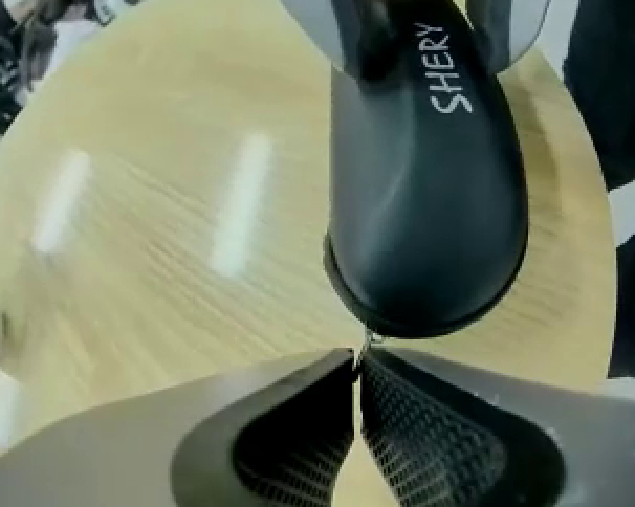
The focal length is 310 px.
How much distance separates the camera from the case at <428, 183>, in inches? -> 4.0 inches
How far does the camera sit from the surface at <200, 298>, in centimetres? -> 16.8 centimetres
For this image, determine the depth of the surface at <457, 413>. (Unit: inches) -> 2.6 inches
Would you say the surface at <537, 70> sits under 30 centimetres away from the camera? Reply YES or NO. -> YES
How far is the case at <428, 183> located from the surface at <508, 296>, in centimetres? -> 6.4 centimetres
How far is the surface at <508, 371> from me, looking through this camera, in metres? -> 0.115 metres
